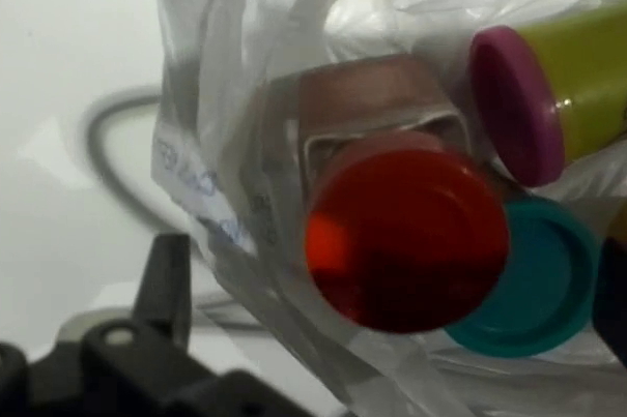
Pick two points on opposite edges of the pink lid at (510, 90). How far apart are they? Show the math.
True span: about 4.9 cm
Opposite edges: (486, 30), (547, 183)
Span in the image = sqrt((547 - 486)^2 + (183 - 30)^2) = 165 px
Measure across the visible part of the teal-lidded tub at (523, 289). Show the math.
True span: about 4.8 cm
Opposite edges: (501, 358), (571, 212)
Span in the image = sqrt((571 - 501)^2 + (358 - 212)^2) = 162 px
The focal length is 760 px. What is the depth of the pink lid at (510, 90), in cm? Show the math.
Distance from the camera = focal length * true span / span in the image = 760 * 4.9 / 165 = 22.6 cm
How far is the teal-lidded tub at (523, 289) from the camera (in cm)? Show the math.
Distance from the camera = focal length * true span / span in the image = 760 * 4.8 / 162 = 22.5 cm
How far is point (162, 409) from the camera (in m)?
0.094
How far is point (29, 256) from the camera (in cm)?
29.2
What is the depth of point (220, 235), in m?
0.185
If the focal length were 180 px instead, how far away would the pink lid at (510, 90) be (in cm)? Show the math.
Distance from the camera = focal length * true span / span in the image = 180 * 4.9 / 165 = 5.3 cm
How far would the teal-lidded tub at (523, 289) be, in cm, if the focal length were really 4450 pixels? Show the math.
Distance from the camera = focal length * true span / span in the image = 4450 * 4.8 / 162 = 131.9 cm
